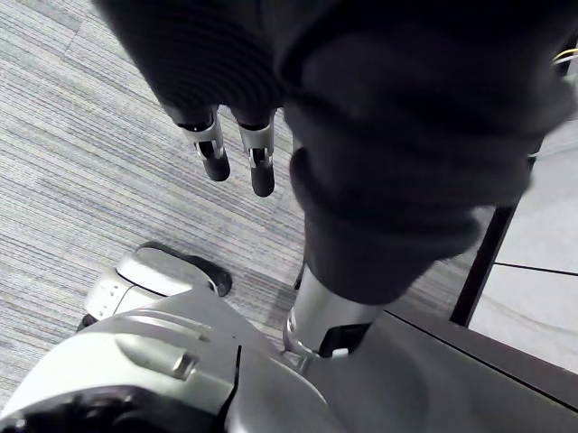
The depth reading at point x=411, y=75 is 4.9 centimetres.
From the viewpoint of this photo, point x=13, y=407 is 7.7 centimetres away.
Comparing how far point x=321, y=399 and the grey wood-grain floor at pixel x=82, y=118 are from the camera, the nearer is point x=321, y=399.
